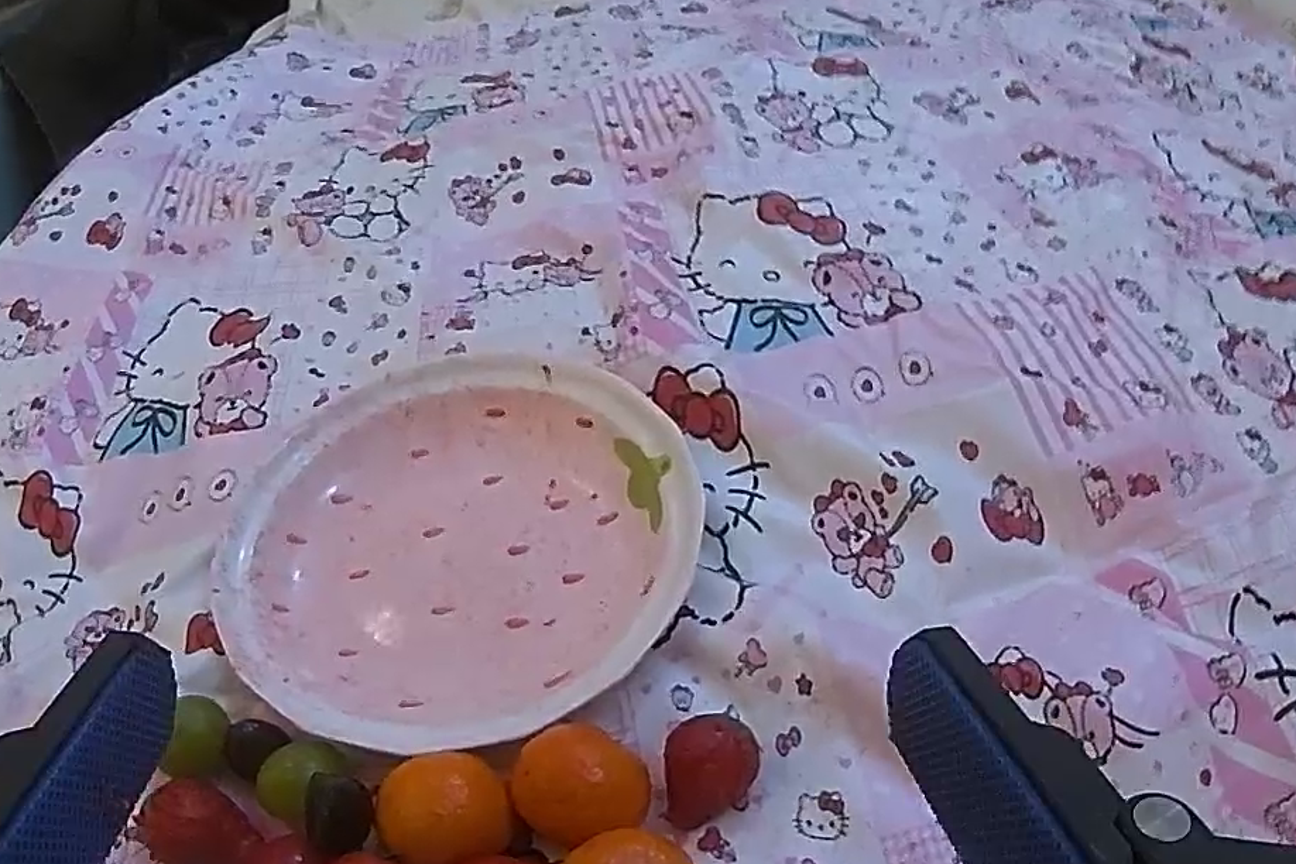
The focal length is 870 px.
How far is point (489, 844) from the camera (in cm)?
23.7
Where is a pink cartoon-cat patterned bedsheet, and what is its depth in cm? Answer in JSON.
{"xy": [1032, 308], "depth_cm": 35.7}
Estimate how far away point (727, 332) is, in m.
0.404
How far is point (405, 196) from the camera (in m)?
0.573
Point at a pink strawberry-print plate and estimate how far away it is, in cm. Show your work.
Location: (476, 537)
Opposite edges: (224, 641), (692, 469)
Span in the image = sqrt((692 - 224)^2 + (641 - 469)^2) = 499 px
Physical span: about 19.5 cm
Depth = focal length * physical span / span in the image = 870 * 19.5 / 499 = 34.0 cm
